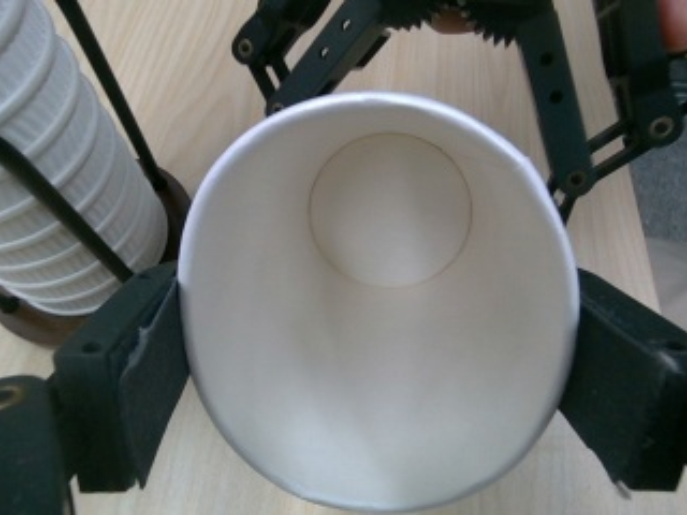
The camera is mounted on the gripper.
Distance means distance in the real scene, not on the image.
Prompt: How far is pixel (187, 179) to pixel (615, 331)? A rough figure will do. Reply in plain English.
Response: 23 cm

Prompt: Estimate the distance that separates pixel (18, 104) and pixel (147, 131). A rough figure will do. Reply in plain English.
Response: Estimated: 16 cm.

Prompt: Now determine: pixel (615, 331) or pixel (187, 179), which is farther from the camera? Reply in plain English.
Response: That would be pixel (187, 179).

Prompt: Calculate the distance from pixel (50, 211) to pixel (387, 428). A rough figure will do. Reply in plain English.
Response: Straight line: 12 cm.

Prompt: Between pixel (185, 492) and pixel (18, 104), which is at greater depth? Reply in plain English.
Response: That would be pixel (185, 492).

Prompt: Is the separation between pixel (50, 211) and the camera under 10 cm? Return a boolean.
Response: False

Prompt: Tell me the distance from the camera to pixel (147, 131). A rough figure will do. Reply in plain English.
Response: Somewhere near 28 cm.

